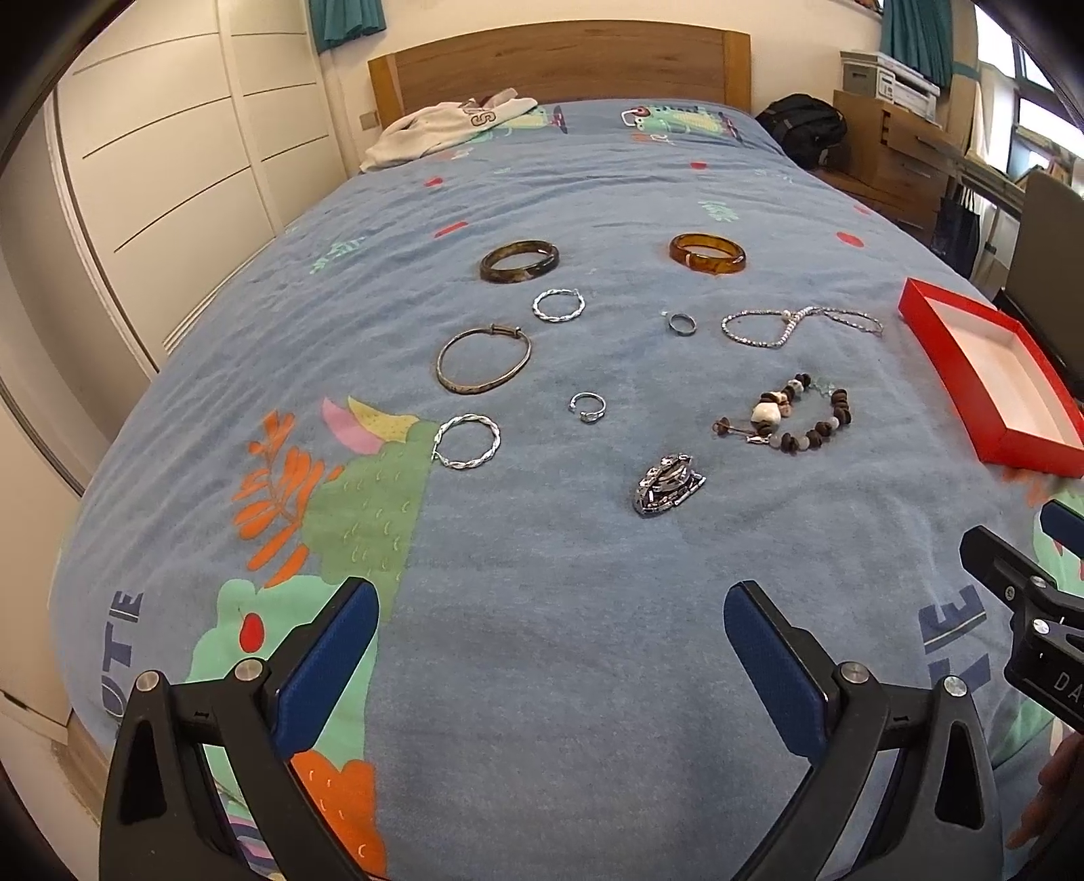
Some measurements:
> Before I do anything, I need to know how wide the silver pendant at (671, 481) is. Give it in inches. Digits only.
0.9
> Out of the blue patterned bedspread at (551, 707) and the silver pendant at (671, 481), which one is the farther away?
silver pendant
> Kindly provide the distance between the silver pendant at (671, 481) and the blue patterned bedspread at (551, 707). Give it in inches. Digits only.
4.9
